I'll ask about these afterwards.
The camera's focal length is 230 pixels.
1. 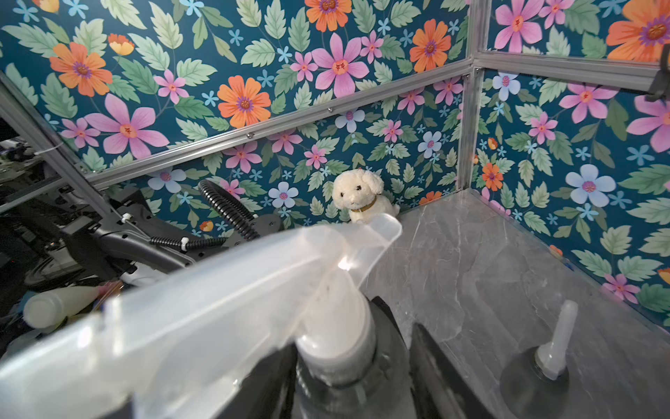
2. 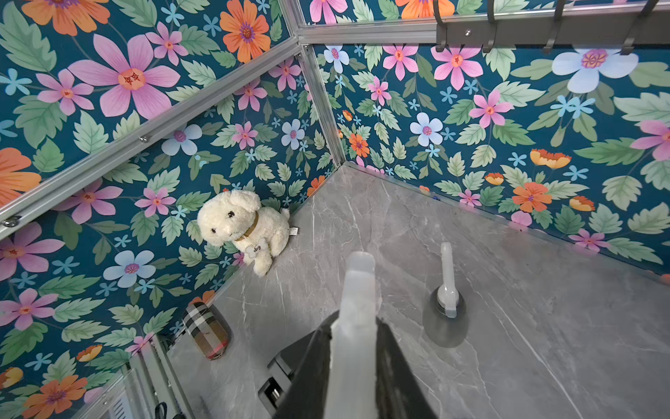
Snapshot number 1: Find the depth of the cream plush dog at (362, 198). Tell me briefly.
66.3 cm from the camera.

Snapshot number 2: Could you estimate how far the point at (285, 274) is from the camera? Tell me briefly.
63.5 cm.

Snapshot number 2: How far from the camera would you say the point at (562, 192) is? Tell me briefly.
Roughly 46.8 cm.

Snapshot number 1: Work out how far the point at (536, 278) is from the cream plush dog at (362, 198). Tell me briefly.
Close to 45.5 cm.

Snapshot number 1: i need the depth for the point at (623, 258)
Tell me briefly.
Estimated at 47.9 cm.

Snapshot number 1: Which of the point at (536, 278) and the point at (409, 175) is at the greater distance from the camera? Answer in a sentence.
The point at (409, 175), it's more distant.

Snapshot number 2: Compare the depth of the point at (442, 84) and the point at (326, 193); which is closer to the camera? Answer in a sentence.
The nearer one is the point at (442, 84).

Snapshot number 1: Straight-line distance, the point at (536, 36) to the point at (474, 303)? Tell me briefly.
Roughly 56.2 cm.

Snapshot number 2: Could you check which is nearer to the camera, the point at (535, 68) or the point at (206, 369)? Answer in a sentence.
I'd say the point at (535, 68).

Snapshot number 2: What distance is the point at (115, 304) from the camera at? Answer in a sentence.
Its depth is about 52.8 cm.

